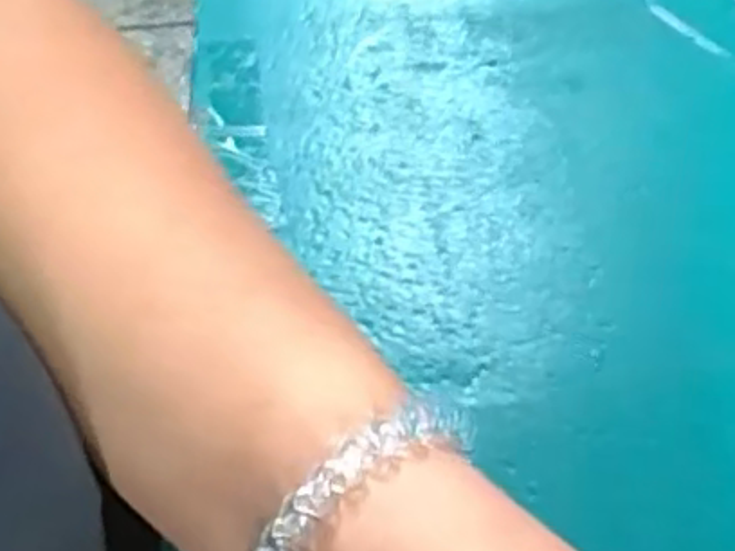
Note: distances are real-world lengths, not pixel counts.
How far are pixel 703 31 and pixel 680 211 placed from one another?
0.067m

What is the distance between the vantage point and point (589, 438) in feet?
0.870

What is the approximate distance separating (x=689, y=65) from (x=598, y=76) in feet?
0.093

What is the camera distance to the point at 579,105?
1.004ft

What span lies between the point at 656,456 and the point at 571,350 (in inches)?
1.35

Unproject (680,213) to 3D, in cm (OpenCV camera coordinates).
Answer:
(8.9, -1.8, 28.7)

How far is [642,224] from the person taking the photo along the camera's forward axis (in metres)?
0.287

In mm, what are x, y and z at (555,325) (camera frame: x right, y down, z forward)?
(51, 13, 278)

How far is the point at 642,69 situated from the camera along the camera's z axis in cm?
31.0

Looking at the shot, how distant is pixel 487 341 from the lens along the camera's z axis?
0.911ft

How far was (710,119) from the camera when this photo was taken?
29.8 cm

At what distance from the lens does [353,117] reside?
1.030ft

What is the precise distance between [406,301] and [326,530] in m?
0.109

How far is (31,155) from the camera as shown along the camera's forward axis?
23.8cm

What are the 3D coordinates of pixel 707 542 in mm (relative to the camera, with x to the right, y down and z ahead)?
(83, 65, 254)

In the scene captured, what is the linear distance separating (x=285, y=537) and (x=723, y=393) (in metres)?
0.133

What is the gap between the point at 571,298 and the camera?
28.0cm
